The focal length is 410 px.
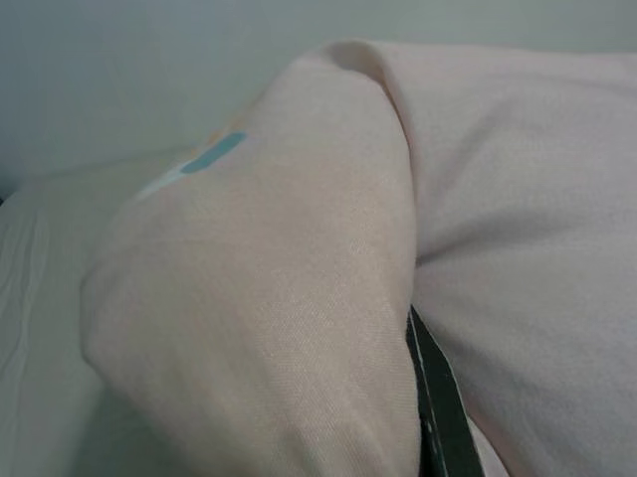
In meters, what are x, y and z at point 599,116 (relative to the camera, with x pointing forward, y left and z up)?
(0.110, -0.077, 0.033)

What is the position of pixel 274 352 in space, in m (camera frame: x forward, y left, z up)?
(0.060, 0.006, -0.017)

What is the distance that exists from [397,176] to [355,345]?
46 millimetres

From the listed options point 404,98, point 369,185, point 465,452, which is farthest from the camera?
point 404,98

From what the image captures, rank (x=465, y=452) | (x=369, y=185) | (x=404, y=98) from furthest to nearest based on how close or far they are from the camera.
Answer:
(x=404, y=98) → (x=369, y=185) → (x=465, y=452)

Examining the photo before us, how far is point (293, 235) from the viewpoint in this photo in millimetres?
72

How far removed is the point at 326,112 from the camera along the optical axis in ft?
0.355

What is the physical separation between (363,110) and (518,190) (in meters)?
0.045

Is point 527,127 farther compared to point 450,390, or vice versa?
point 527,127

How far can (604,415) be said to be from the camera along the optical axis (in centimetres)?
6.8

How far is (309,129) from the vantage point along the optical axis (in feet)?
0.332

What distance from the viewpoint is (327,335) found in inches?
2.45

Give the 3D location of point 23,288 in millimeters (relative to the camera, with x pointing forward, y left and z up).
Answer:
(601, 434, -74)

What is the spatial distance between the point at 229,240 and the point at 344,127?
48 mm

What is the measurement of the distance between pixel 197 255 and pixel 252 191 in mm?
18

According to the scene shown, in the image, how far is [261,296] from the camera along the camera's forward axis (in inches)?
2.51

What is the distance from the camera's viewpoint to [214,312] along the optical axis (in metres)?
0.064

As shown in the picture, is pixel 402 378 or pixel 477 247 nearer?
pixel 402 378

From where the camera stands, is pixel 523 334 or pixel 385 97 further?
pixel 385 97

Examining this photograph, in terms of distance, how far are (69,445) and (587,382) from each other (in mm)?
459

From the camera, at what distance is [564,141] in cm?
10.4

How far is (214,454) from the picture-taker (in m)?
0.062

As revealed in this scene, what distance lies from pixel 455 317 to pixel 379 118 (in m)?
0.055
